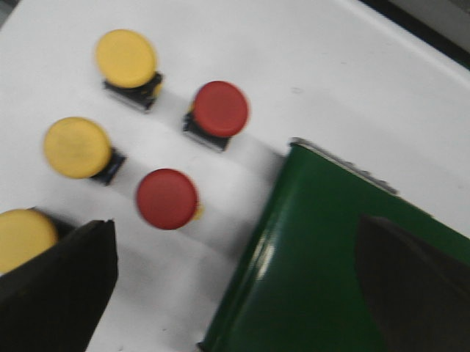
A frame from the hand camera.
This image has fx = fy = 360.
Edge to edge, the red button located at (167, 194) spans 0.04 m.
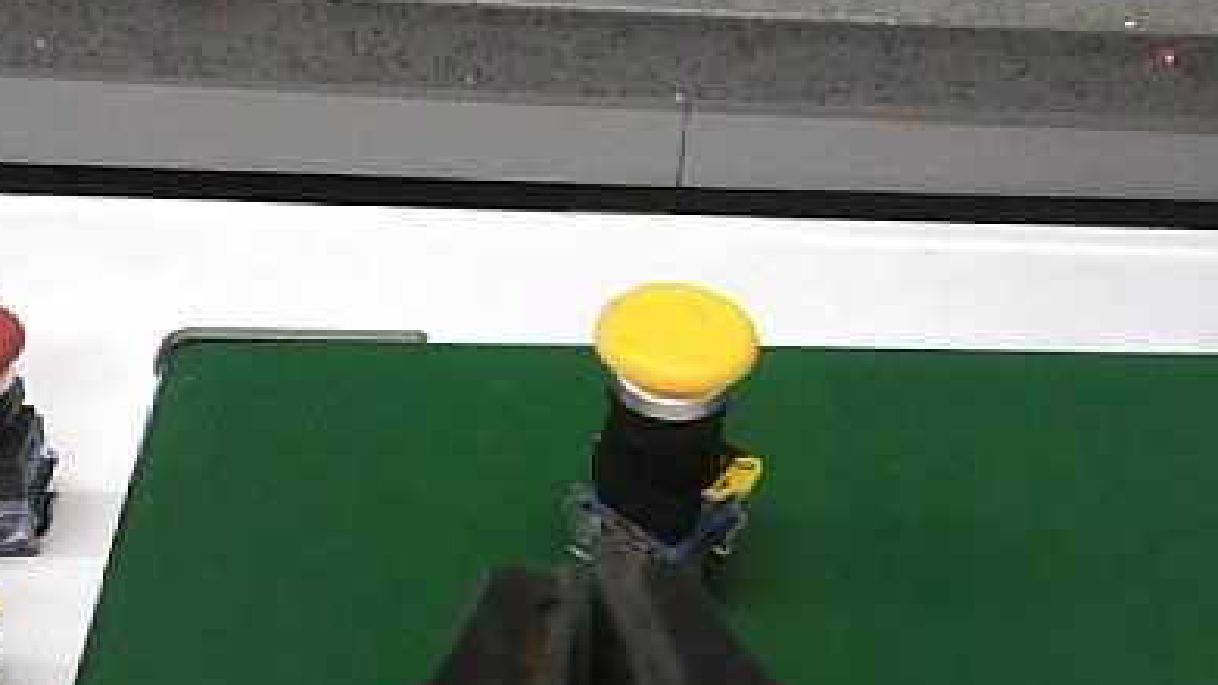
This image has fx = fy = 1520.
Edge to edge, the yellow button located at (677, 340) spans 0.04 m.
